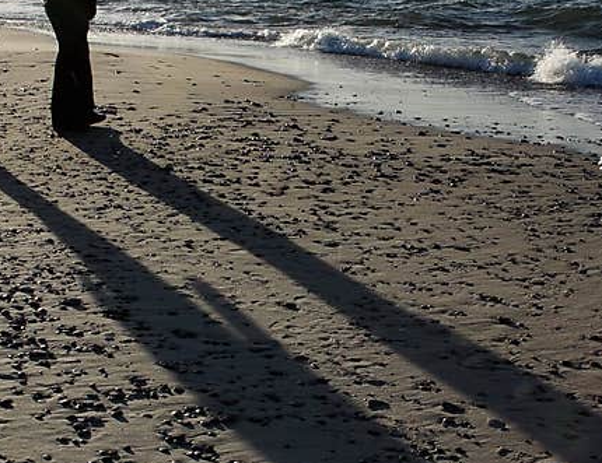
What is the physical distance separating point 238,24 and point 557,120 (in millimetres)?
8407

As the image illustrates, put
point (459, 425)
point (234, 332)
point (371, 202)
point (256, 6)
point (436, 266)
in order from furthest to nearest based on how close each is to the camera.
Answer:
point (256, 6) > point (371, 202) > point (436, 266) > point (234, 332) > point (459, 425)

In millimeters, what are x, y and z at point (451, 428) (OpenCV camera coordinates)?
(583, 765, 4435)

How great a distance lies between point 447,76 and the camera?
542 inches

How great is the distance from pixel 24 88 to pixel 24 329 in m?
6.49

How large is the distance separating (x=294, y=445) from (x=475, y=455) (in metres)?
0.67

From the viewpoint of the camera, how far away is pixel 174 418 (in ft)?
14.6

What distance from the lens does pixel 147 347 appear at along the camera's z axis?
201 inches

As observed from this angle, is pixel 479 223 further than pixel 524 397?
Yes

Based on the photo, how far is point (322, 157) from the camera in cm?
875

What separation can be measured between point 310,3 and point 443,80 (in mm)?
7455

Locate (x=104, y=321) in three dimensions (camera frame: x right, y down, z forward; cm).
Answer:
(-91, 42, 537)

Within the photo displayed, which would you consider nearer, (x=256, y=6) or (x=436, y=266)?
(x=436, y=266)

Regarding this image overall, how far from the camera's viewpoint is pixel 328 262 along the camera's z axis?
6.31 meters

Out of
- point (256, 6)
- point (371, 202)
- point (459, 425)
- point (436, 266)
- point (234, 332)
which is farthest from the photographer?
point (256, 6)

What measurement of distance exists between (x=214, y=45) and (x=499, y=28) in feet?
14.7

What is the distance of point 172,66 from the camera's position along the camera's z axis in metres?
13.1

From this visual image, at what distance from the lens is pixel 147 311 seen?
18.1ft

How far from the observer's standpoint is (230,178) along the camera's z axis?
8.05m

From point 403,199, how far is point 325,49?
8480 millimetres

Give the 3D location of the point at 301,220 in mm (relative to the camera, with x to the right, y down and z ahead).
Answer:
(5, -67, 7082)

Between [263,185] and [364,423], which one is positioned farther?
[263,185]

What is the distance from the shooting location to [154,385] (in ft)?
15.5
